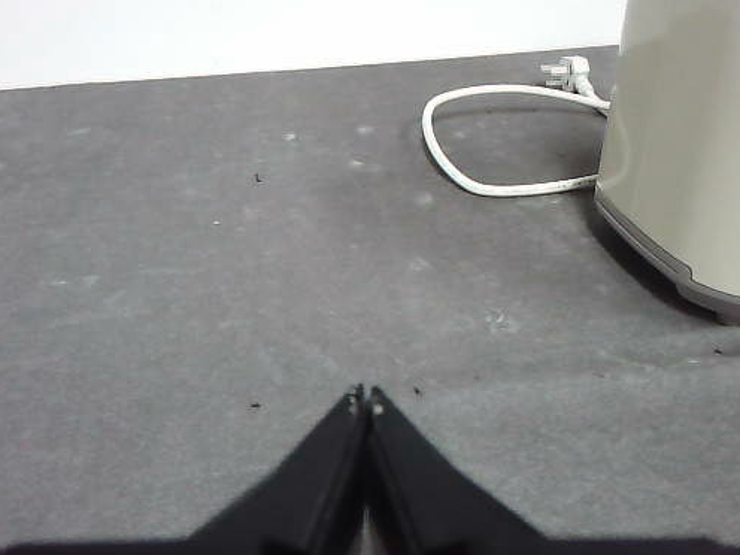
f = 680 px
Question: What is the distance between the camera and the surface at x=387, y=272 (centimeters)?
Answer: Depth: 39.5 centimeters.

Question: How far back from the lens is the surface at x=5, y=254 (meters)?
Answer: 0.421 meters from the camera.

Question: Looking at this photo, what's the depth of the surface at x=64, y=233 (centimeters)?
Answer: That's 44.2 centimeters.

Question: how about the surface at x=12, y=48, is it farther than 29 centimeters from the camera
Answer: yes

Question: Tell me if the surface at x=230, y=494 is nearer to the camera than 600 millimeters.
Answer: yes

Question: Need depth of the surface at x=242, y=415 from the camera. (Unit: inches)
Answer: Looks like 11.8 inches.

